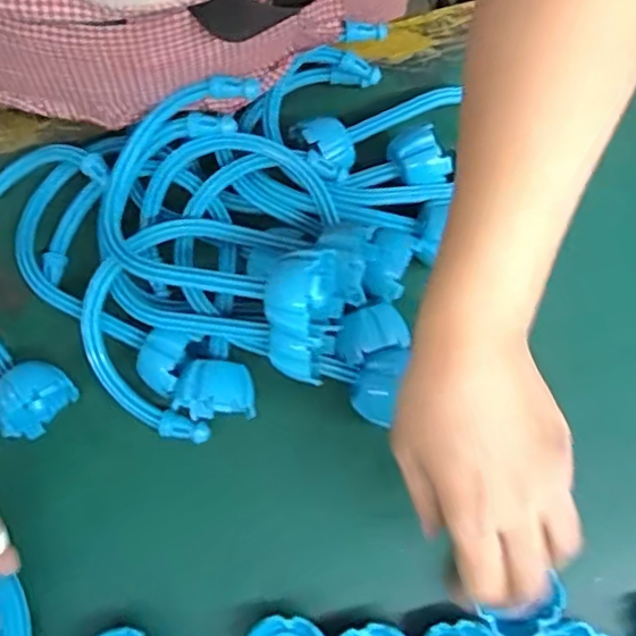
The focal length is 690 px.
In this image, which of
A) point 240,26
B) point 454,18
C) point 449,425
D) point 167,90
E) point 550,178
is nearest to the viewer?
point 550,178

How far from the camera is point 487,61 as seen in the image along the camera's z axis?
29.6 cm

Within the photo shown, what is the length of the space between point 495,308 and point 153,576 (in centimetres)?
26.8

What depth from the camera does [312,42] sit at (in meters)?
0.45

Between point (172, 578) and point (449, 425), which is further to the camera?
point (172, 578)

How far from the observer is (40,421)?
1.507 feet

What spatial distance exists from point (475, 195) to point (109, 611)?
322mm

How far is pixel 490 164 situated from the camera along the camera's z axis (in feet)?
0.99

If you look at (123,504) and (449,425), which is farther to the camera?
(123,504)

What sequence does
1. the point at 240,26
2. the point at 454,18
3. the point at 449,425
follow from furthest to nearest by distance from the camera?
1. the point at 454,18
2. the point at 240,26
3. the point at 449,425

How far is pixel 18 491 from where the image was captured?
0.45 m

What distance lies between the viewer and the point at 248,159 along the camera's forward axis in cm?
46.4

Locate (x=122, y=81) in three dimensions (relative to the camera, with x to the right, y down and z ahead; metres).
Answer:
(-0.121, -0.147, 0.409)

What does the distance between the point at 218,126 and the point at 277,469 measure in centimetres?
22.8

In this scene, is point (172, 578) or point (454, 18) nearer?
point (172, 578)

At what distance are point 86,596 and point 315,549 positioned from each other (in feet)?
0.46

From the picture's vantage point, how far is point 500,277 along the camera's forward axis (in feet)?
1.03

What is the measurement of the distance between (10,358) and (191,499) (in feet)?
0.49

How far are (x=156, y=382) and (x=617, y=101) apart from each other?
306 mm

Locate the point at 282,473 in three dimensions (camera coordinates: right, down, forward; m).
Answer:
(-0.024, 0.099, 0.468)

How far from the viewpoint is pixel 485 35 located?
0.29 metres

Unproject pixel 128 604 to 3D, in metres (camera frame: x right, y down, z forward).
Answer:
(-0.113, 0.168, 0.432)

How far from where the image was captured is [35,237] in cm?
48.1
